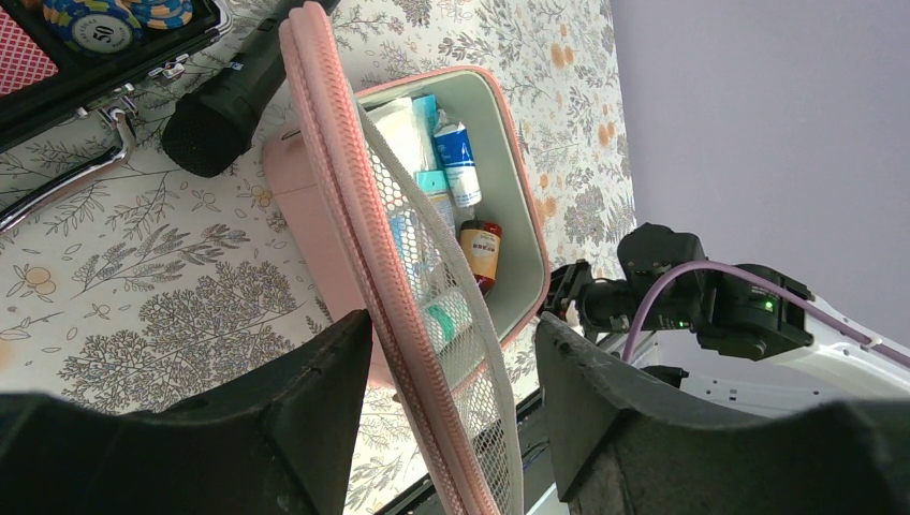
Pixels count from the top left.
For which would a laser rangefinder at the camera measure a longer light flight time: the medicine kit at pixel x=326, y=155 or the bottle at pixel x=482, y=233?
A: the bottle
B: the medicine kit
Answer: A: the bottle
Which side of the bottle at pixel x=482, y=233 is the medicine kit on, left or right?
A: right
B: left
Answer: B: left
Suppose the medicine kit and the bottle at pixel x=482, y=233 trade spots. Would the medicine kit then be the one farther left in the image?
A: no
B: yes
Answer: A: no
